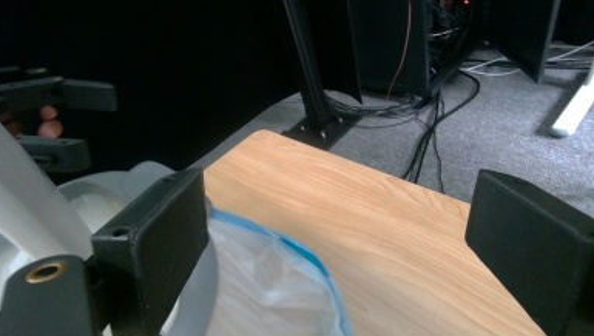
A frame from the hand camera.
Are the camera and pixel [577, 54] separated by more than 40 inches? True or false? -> True.
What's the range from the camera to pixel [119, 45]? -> 1.074 meters.
